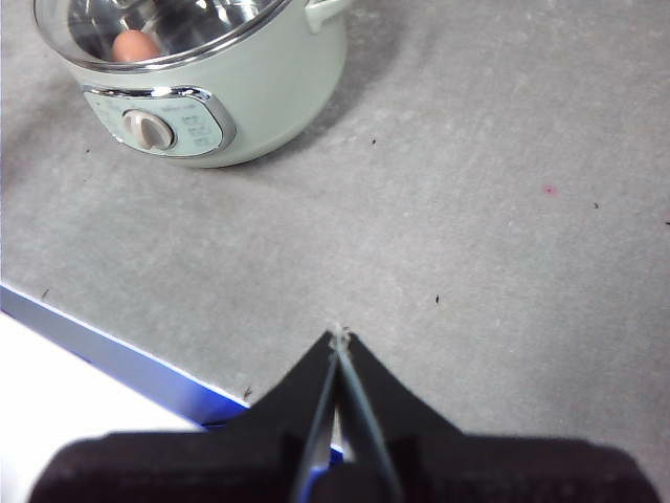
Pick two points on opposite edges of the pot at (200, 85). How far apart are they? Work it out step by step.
True size ~ 20.6 cm
Opposite edges: (81, 84), (336, 84)
Apparent size = 336 - 81 = 255 px
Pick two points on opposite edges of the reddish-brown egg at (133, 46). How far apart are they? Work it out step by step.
True size ~ 3.8 cm
Opposite edges: (113, 46), (157, 46)
Apparent size = 157 - 113 = 44 px
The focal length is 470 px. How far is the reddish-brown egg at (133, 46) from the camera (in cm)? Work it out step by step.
Distance = focal length * true size / apparent size = 470 * 3.8 / 44 = 40.6 cm
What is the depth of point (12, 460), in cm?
35.5
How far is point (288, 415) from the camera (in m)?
0.084
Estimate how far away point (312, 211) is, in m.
0.415
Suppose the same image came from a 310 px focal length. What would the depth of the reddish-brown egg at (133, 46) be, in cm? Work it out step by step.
Distance = focal length * true size / apparent size = 310 * 3.8 / 44 = 26.8 cm
